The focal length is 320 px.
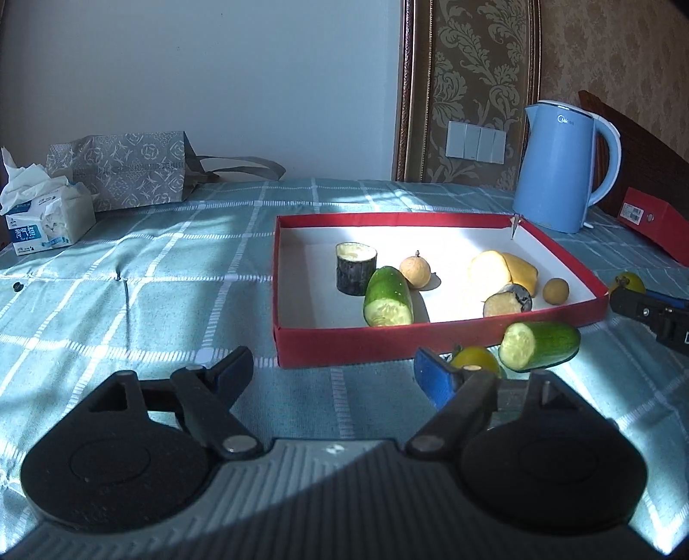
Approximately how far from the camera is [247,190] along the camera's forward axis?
0.542 meters

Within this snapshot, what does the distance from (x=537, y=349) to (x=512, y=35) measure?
0.837 meters

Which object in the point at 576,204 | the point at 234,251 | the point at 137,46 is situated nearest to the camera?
the point at 234,251

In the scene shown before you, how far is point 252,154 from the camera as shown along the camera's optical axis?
0.698 m

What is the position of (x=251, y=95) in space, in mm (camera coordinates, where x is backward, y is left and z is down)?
(-637, 191, -408)

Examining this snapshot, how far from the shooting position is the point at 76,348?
0.187 metres

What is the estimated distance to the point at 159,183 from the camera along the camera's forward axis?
1.477 feet

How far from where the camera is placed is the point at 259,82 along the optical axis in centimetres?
62.3

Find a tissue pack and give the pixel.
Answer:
(48,216)

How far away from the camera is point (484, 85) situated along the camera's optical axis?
630mm

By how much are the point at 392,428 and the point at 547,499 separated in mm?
134

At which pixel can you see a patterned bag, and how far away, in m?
[125, 168], 0.430 m

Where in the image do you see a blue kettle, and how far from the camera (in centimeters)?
[556,172], 44.9 centimeters

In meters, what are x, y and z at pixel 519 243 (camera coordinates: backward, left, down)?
(-0.381, -0.248, -0.042)

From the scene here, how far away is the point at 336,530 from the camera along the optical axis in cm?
3.8

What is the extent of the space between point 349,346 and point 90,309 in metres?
0.233

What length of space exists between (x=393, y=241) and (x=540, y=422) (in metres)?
0.307

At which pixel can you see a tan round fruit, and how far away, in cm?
(416, 269), 27.3 cm

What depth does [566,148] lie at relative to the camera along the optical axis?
1.390 ft

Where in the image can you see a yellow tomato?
(474, 362)

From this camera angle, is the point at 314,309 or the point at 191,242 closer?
the point at 314,309

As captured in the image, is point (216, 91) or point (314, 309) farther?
point (216, 91)

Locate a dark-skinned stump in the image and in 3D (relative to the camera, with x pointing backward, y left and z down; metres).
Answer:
[355,268], at (-0.256, -0.017, -0.005)
